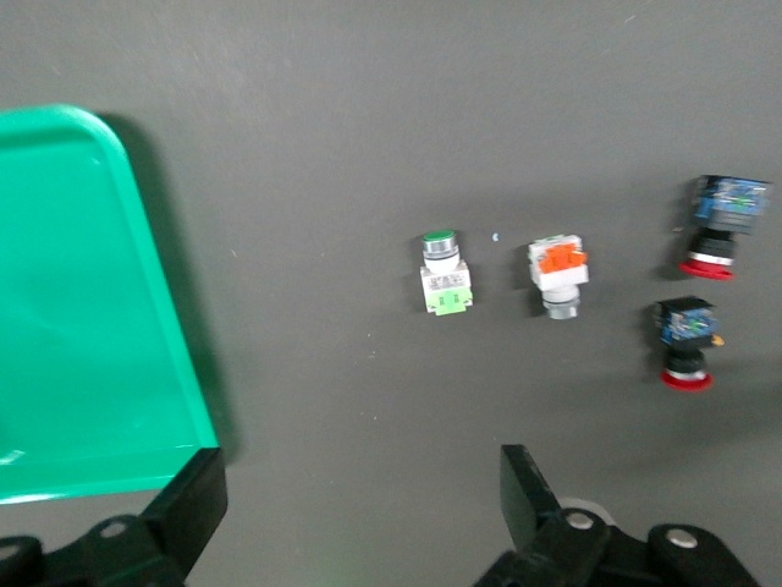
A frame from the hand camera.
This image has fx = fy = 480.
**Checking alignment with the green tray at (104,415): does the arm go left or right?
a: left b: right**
a

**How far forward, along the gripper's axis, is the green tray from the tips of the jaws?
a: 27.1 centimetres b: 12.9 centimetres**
a

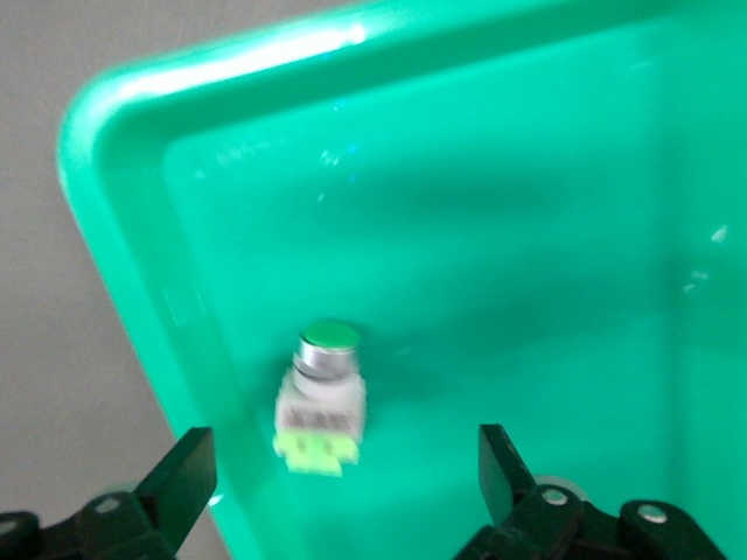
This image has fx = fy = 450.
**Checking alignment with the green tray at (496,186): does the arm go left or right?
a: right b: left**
a

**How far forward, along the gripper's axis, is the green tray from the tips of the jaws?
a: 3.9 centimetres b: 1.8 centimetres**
a

